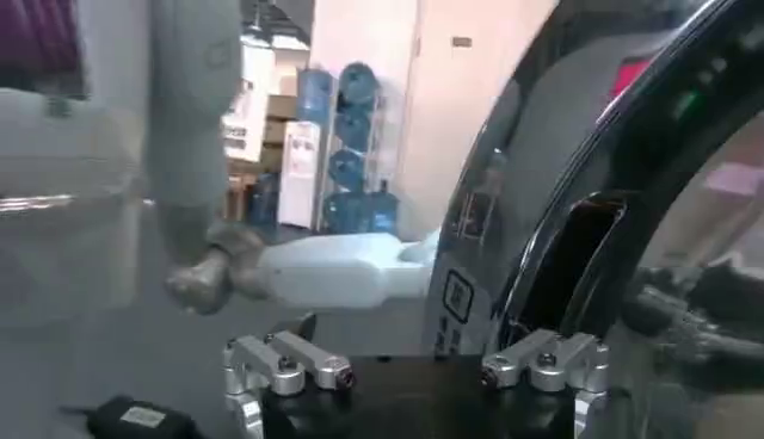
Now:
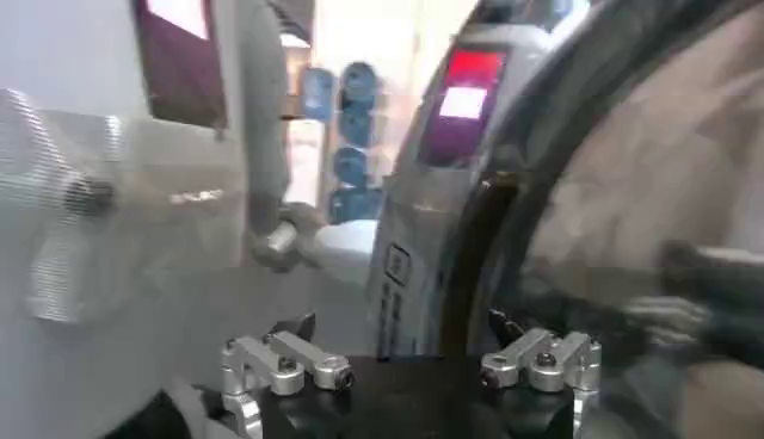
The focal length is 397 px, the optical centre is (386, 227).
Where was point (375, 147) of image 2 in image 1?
[372, 151]
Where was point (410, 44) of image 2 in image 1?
[409, 45]
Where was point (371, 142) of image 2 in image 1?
[369, 145]
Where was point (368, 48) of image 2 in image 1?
[365, 49]
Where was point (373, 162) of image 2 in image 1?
[370, 166]
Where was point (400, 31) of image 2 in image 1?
[399, 32]
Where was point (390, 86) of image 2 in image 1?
[389, 88]
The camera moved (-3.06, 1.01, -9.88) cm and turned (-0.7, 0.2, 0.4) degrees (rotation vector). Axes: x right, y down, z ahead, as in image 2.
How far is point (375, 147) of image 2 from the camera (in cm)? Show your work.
Match in image 1: (372, 151)
Lens distortion: small
With the camera's turn undone = (372, 151) rotated by (0.7, -0.2, -0.4) degrees = (370, 146)
Disparity in x = 370 - 375 = -5 px, too small to triangulate
Depth: about 330.5 cm
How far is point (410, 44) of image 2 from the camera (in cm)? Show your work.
Match in image 1: (409, 45)
Lens distortion: small
With the camera's turn undone = (409, 45) rotated by (0.7, -0.2, -0.4) degrees = (406, 39)
Disparity in y = 39 - 44 = -5 px, too small to triangulate
Depth: about 327.4 cm
